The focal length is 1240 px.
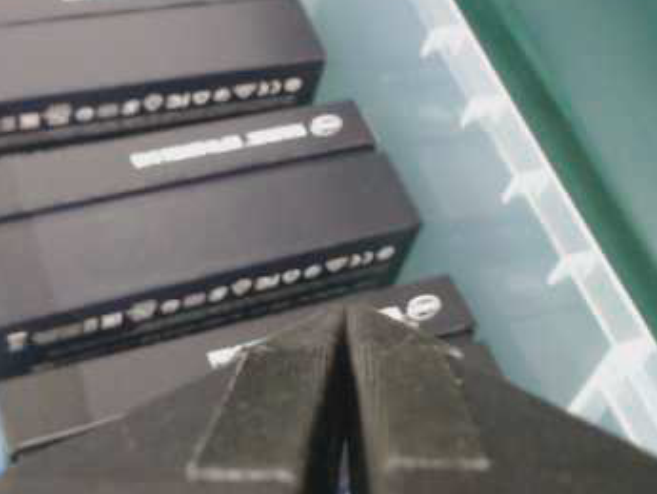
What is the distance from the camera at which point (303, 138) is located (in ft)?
1.376

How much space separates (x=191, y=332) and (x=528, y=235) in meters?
0.113

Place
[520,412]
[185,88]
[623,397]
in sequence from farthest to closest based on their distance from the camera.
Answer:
[185,88], [623,397], [520,412]

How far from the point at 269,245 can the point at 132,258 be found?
0.144 feet

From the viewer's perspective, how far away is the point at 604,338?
35.2 centimetres

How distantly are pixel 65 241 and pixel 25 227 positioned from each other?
1.2 centimetres

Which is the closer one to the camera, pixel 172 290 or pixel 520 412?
pixel 520 412

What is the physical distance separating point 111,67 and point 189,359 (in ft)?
0.366

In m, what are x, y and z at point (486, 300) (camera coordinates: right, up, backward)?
(0.051, -0.017, -0.402)

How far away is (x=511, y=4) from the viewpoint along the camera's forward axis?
666 millimetres

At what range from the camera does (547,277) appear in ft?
1.212

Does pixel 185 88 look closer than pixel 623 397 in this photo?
No

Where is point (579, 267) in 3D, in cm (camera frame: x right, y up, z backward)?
(7.3, -0.6, -35.8)

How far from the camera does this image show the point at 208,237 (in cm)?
38.8

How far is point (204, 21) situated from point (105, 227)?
0.097 m

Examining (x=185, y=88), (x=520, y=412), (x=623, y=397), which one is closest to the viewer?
(x=520, y=412)

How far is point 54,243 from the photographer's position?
0.373 m

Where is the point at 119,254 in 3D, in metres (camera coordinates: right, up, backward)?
(-0.064, -0.002, -0.377)

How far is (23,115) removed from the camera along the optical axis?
16.09 inches

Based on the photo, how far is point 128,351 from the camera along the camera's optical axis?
0.364 m

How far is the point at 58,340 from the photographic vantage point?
1.219 ft

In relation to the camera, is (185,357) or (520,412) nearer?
(520,412)

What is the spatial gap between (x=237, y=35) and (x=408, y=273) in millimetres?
104
